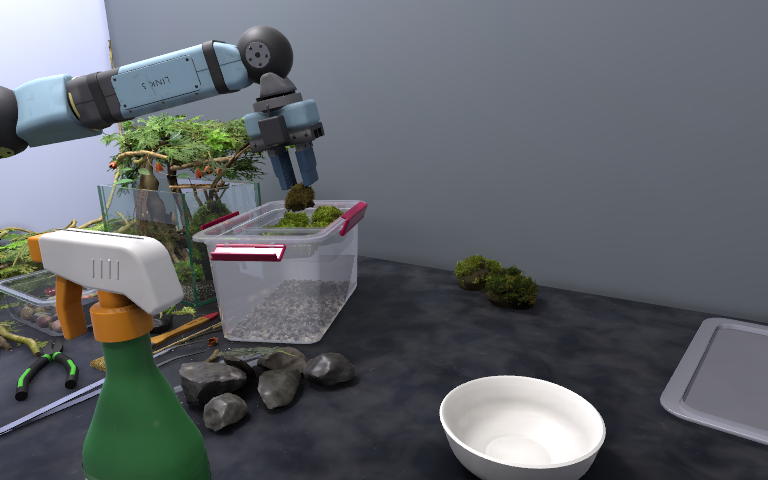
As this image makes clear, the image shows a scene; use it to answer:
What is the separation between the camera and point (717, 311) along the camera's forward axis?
725mm

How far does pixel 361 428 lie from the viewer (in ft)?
1.581

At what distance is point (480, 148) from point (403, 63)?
0.221m

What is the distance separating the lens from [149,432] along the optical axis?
30.7 centimetres

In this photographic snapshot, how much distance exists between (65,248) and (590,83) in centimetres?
72.0

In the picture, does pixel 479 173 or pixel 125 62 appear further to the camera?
pixel 125 62

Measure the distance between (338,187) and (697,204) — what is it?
0.667 meters

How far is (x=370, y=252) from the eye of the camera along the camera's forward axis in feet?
3.561

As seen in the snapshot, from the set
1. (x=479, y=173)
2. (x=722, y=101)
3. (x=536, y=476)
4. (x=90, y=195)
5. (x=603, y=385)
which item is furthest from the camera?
(x=90, y=195)

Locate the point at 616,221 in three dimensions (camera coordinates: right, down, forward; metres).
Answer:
(0.357, -0.028, 0.780)

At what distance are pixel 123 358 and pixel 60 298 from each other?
0.189 feet

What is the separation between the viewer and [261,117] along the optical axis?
0.700 metres

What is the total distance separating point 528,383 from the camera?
47.1cm

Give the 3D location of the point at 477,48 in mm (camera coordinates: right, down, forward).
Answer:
(157, -322, 852)

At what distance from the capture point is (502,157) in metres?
0.867

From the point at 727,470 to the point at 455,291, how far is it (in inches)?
18.74

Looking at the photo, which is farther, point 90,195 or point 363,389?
point 90,195

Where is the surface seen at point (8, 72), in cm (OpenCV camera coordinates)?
(-97.6, -43.5, 131.9)

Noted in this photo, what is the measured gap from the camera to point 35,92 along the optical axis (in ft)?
2.274

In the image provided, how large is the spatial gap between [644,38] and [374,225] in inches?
22.82

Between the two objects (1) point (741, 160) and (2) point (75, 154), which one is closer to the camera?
(1) point (741, 160)

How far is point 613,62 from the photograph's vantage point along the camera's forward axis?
737 mm

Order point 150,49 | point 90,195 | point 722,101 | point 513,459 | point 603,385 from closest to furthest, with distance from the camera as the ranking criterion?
point 513,459, point 603,385, point 722,101, point 150,49, point 90,195
